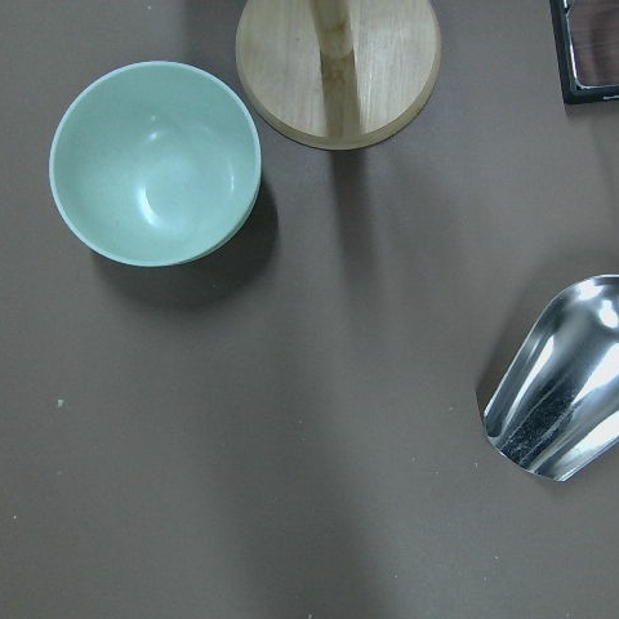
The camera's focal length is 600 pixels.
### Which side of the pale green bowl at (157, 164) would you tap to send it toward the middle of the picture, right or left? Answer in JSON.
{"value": "left"}

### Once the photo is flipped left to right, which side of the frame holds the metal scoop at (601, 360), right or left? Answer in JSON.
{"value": "left"}

